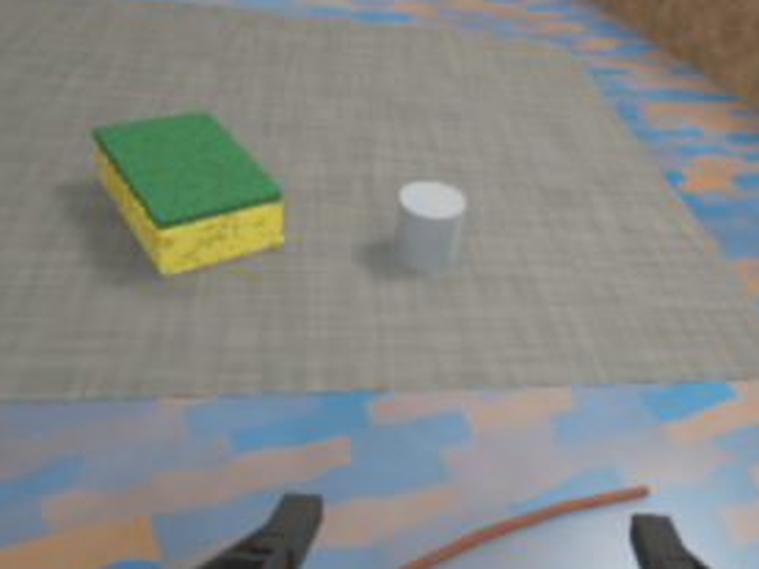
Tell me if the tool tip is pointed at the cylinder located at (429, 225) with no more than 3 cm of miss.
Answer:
No
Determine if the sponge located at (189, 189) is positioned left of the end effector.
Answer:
Yes
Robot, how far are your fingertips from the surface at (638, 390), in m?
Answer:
0.147 m
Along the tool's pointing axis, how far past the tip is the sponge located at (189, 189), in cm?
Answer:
14.5 cm
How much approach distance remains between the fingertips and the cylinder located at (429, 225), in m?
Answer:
0.162 m
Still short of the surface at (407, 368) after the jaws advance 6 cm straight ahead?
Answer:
Yes
